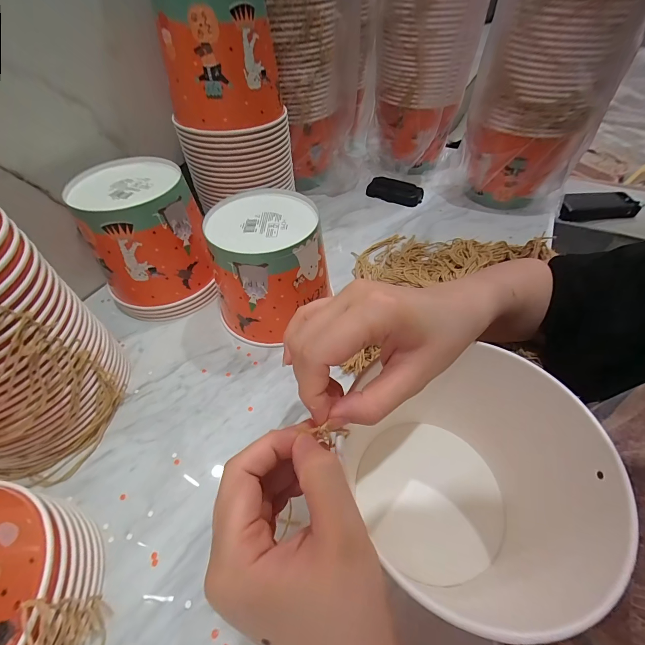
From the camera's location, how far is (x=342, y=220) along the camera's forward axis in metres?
0.592

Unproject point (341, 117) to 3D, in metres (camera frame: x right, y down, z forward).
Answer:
(0.034, -0.369, 0.579)

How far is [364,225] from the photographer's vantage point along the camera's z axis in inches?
22.85

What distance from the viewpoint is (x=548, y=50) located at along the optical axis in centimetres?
42.0

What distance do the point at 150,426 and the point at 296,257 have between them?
0.793 feet

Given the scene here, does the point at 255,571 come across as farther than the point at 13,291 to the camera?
No

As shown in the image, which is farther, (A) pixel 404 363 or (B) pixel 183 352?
(B) pixel 183 352

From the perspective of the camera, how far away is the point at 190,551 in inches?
10.88

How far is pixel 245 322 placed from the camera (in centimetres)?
39.4

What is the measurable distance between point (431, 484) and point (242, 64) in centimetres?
51.0

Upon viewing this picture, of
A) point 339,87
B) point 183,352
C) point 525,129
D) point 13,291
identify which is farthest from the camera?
point 339,87

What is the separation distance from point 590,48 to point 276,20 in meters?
0.413

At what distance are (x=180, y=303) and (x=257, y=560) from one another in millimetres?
363

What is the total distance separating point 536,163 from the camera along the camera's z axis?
517 mm

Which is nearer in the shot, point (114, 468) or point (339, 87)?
point (114, 468)

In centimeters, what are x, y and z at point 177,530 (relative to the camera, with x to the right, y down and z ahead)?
(-12.9, 18.6, 28.6)

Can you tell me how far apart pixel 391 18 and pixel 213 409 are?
2.177 feet

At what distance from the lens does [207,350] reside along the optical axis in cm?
41.1

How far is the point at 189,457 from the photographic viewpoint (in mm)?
328

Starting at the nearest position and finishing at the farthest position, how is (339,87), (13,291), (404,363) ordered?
(404,363)
(13,291)
(339,87)

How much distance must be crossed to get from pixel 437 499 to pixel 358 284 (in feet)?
0.725

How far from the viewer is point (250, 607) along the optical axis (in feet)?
0.444

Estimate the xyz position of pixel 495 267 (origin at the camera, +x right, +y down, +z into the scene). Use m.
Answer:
(0.183, -0.058, 0.340)
